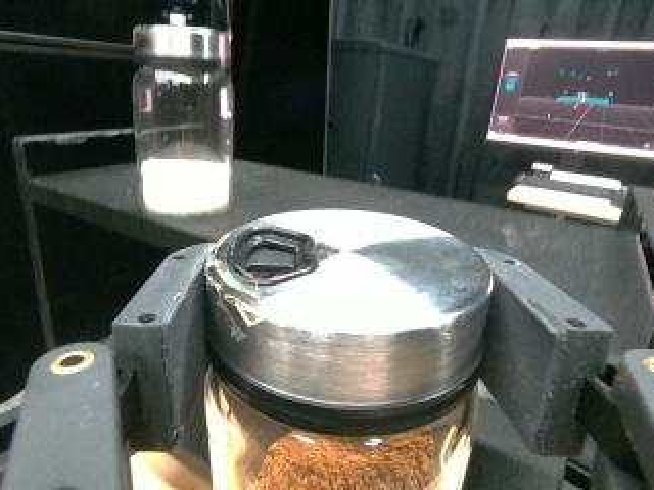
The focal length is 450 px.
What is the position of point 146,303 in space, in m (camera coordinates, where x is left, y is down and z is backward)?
(0.030, 0.010, -0.072)

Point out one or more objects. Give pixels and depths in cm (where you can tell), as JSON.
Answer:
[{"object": "silver lid", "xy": [348, 292]}, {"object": "lit monitor", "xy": [608, 92], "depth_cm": 185.3}]

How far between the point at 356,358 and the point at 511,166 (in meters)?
2.390

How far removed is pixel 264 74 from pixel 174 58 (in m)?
1.137

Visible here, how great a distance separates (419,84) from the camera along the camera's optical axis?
2197mm

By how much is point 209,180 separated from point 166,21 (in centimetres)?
121.7

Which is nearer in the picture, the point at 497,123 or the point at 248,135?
the point at 248,135

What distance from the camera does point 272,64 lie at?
4.207ft

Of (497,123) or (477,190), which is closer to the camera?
(497,123)

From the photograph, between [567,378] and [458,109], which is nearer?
[567,378]

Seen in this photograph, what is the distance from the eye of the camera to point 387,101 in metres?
1.905

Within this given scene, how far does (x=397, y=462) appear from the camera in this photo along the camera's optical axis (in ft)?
0.247

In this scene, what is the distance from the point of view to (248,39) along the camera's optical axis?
4.159ft

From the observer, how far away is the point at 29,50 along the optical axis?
930mm

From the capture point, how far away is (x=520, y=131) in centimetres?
201.5

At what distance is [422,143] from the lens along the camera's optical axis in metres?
2.442

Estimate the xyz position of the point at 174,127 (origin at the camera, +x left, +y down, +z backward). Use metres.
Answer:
(0.087, -0.067, -0.247)

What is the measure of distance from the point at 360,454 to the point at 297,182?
32.7 centimetres
